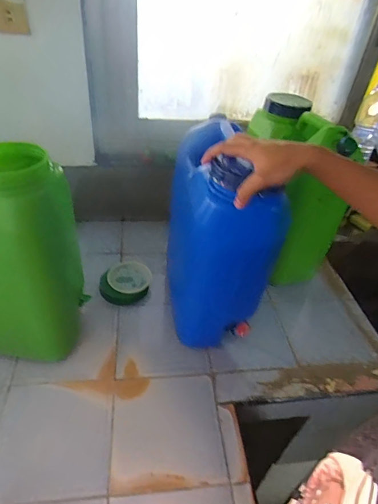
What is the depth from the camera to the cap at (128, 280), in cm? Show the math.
Edge pixels: (99, 282), (151, 282)
Real size across the view ~ 13.7 cm
Size in the image = 151 - 99 = 52 px
Focal length ~ 340 px
Distance from the camera = focal length * real size / size in the image = 340 * 13.7 / 52 = 89.6 cm
